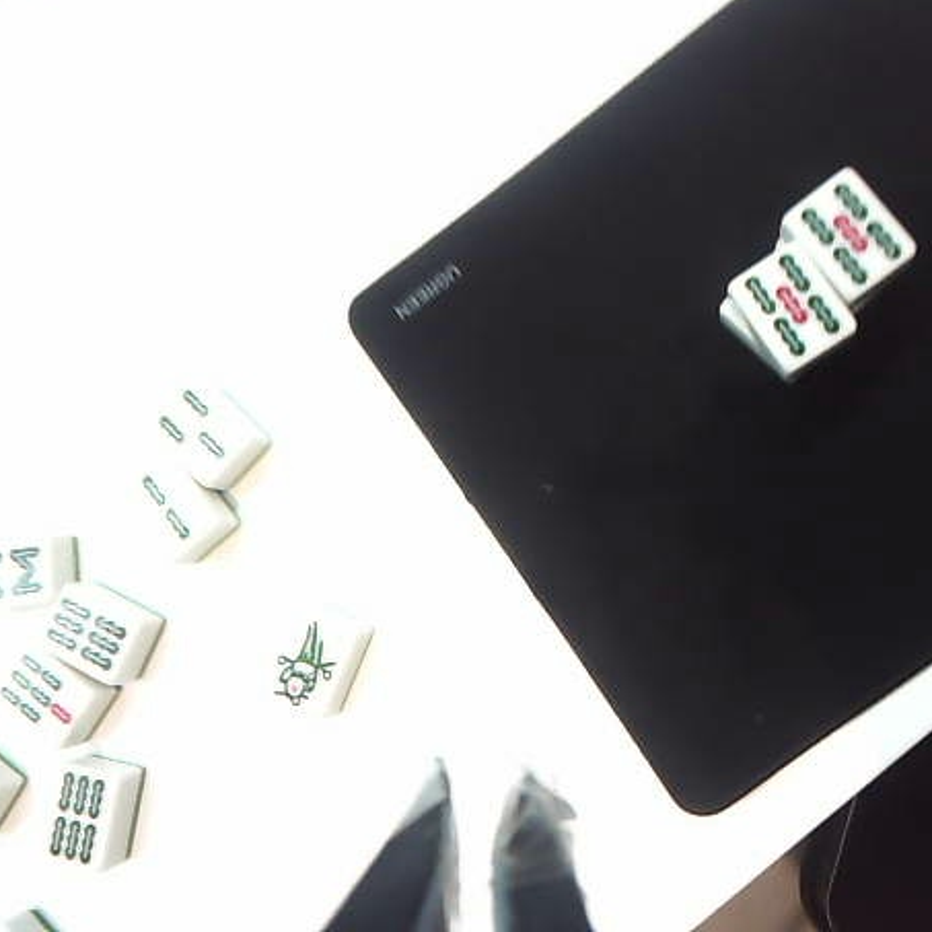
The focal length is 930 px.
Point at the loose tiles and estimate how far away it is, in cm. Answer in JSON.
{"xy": [81, 644], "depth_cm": 43.6}
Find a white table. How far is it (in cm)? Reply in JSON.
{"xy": [204, 190], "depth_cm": 47.5}
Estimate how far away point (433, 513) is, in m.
0.435
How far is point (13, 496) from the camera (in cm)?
47.6
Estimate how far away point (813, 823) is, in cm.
39.2
